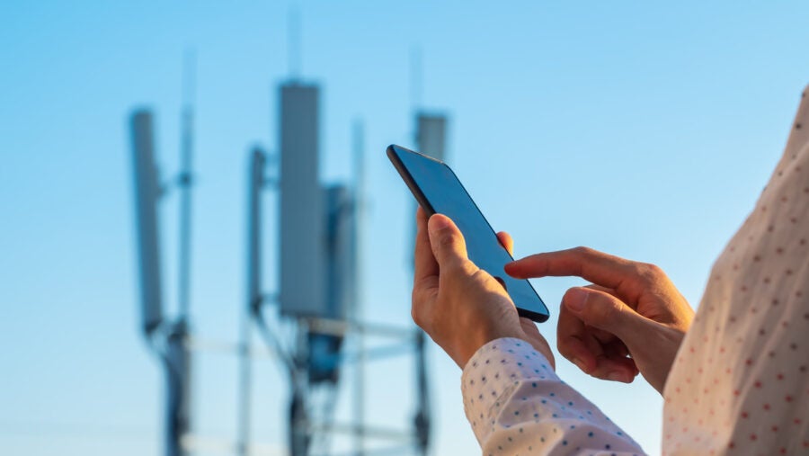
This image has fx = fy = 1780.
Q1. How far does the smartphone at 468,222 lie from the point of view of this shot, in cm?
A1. 112.4

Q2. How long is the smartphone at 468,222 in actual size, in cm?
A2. 14.5

